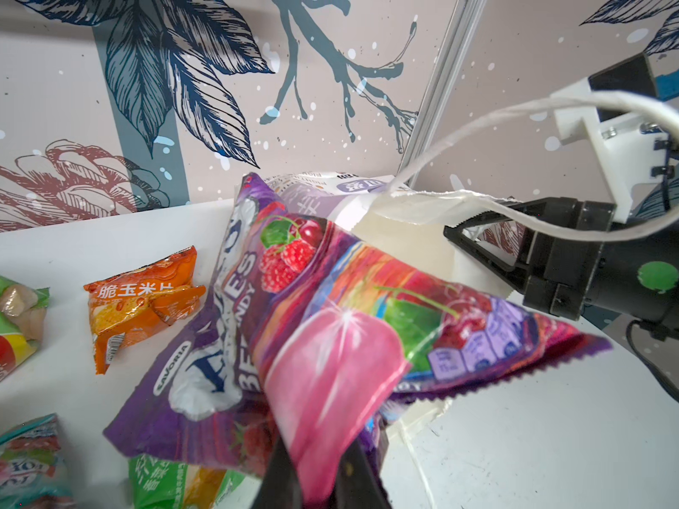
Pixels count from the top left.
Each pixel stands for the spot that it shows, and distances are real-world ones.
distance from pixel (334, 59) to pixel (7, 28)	45 cm
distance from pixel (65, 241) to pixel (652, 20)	87 cm
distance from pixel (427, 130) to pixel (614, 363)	56 cm
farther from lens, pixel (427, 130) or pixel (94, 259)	Pixel (427, 130)
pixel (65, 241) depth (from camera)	38 cm
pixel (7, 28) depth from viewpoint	28 cm
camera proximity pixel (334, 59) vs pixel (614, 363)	Pixel (614, 363)
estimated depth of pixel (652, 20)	43 cm
